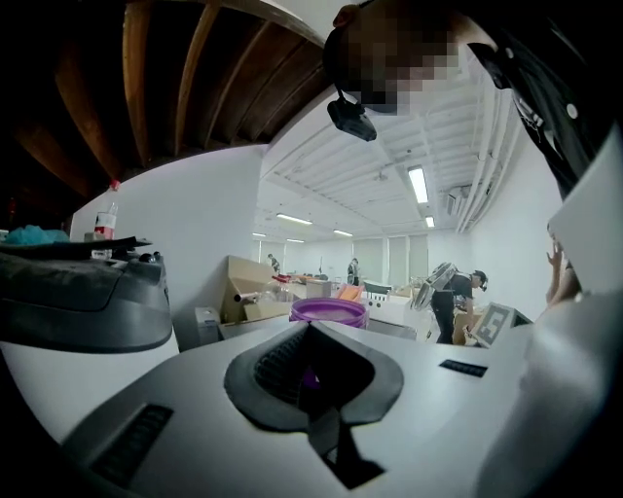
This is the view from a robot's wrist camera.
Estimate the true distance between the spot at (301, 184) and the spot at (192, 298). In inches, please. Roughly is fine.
100 in
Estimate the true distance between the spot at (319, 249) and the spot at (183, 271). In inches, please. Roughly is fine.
181 in
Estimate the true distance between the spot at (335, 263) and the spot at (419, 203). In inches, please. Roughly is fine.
128 in
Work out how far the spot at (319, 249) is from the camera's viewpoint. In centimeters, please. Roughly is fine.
539 cm
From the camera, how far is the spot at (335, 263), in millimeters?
5225 mm
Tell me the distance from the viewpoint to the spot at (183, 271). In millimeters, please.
1029 mm
